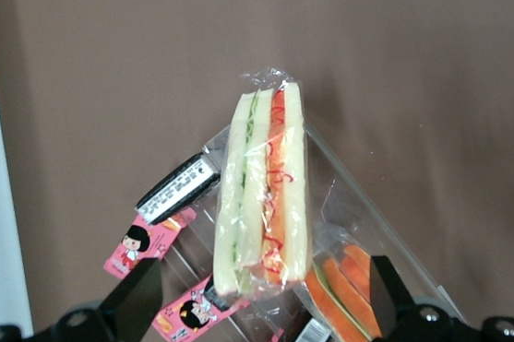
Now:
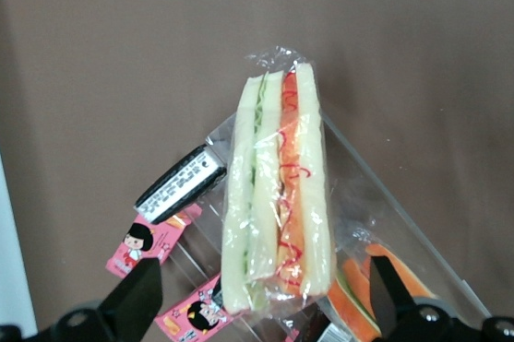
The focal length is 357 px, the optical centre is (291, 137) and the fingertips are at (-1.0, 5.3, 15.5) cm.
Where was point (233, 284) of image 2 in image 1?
[223, 270]
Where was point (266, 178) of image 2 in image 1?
[254, 182]
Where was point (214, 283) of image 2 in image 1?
[206, 282]
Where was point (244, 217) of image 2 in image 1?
[234, 214]
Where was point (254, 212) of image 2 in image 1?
[243, 210]
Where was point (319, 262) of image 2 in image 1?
[297, 253]
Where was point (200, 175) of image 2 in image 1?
[196, 180]
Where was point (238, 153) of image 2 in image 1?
[231, 160]
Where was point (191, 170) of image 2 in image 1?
[188, 175]
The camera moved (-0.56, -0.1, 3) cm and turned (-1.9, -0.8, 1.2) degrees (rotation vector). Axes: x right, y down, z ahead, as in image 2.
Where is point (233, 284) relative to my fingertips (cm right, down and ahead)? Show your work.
Same point in image 1: (223, 270)
Lens distortion: small
Corrected for the turn = (223, 270) rotated by (1.9, 0.8, -1.2) degrees = (232, 258)
Disparity in y = 258 - 284 = -26 px
Pixels from centre = 258 - 137 = 121 px
Depth = (focal length * move down - pixels from centre * move ahead) / disparity = (357 * (-0.1) - 121 * 3) / (-26) = (-35.7 - 363) / (-26) = -398.7 / (-26) = 15.3 cm
Right of the camera = (x - centre x) * depth / focal length = (233 - 291) * 15.3 / 357 = -2.5 cm
Down from the camera = (y - centre y) * depth / focal length = (284 - 137) * 15.3 / 357 = 6.3 cm
From the fingertips = (right, down, depth) - fingertips = (-2.5, 6.3, 15.3) - (-1.0, 5.3, 15.5) = (-1.5, 1.0, -0.2) cm
Between the fingers? yes
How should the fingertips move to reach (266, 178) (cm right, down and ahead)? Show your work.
Same point in image 1: (254, 182)
Lens distortion: small
Corrected for the turn = (254, 182) rotated by (1.9, 0.8, -1.2) degrees = (260, 171)
Disparity in y = 171 - 178 = -7 px, too small to triangulate
Depth ~ 18.3 cm
Right of the camera = (x - centre x) * depth / focal length = (266 - 291) * 18.3 / 357 = -1.3 cm
Down from the camera = (y - centre y) * depth / focal length = (178 - 137) * 18.3 / 357 = 2.1 cm
From the fingertips = (right, down, depth) - fingertips = (-1.3, 2.1, 18.3) - (-1.0, 5.3, 15.5) = (-0.3, -3.2, 2.8) cm
Between the fingers? no
